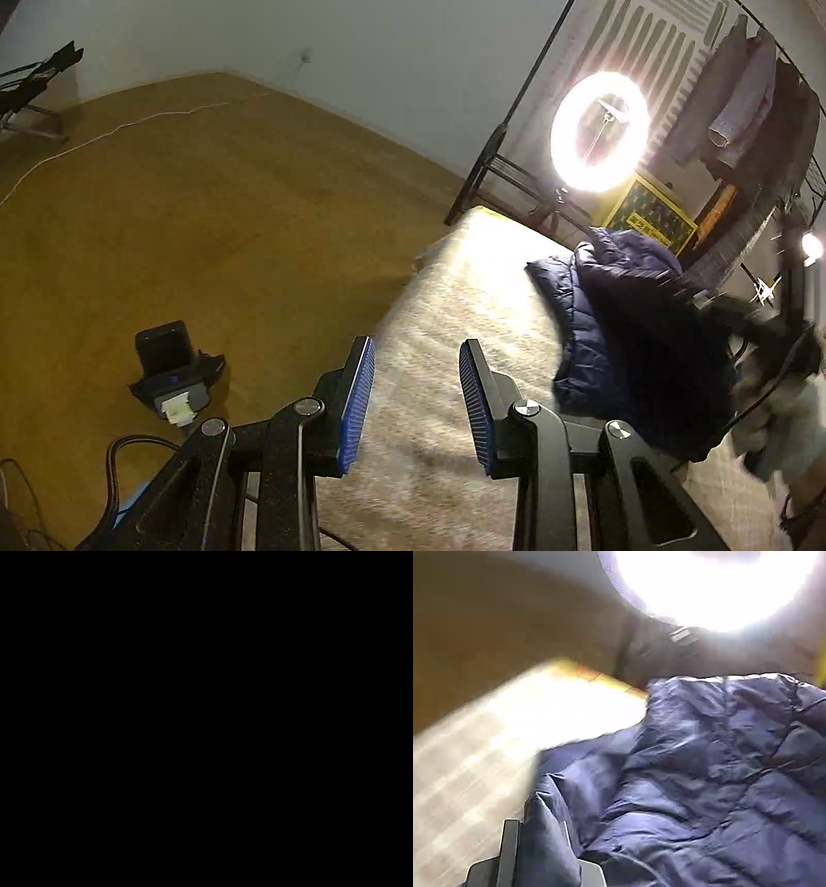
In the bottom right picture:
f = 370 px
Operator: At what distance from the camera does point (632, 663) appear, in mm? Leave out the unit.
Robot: 1043
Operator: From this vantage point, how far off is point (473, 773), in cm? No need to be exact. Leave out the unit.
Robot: 29
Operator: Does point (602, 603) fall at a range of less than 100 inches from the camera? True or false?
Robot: true
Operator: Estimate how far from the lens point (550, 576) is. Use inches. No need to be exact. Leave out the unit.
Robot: 60
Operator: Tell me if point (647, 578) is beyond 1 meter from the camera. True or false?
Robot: false
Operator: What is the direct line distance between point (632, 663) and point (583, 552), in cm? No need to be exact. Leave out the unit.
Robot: 68
